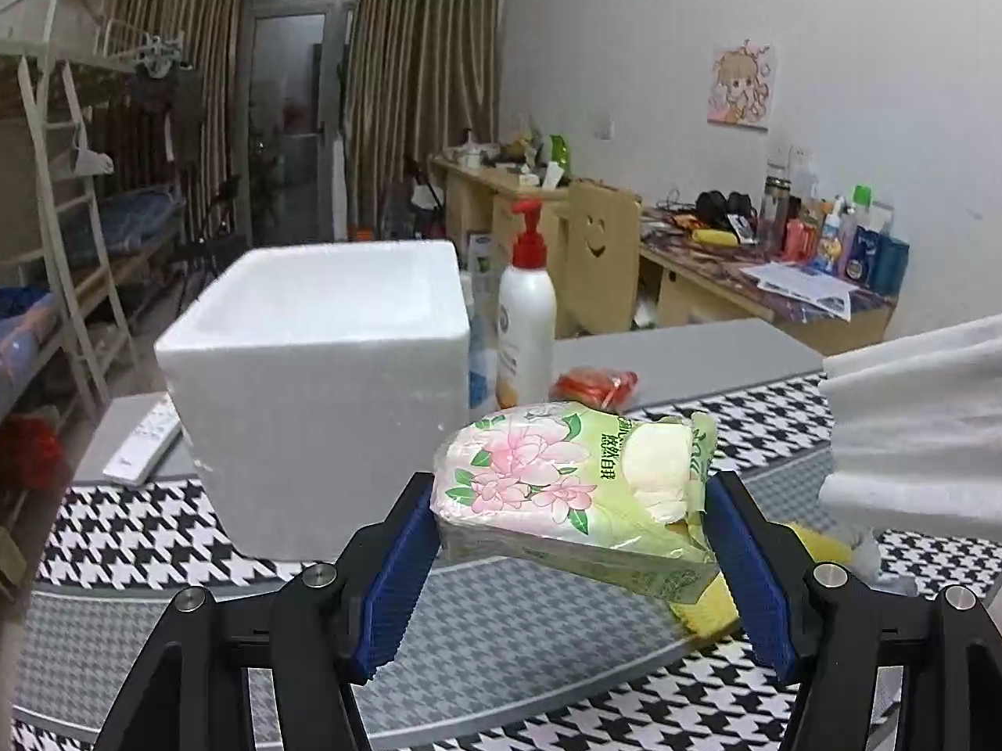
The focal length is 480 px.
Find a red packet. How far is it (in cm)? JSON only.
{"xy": [593, 385], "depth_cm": 46.7}
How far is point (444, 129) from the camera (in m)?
3.358
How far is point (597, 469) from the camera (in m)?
0.110
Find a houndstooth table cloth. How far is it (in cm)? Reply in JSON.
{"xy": [492, 637], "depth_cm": 23.8}
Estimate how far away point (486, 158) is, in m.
2.718
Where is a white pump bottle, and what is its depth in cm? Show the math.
Location: (526, 309)
Edge pixels: (497, 304), (556, 305)
Size in pixels = sqrt((556 - 497)^2 + (305 - 304)^2) = 59 px
True size ≈ 4.7 cm
Depth = focal length * true size / size in pixels = 480 * 4.7 / 59 = 38.2 cm
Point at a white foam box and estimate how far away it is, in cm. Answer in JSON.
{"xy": [319, 380], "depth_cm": 20.8}
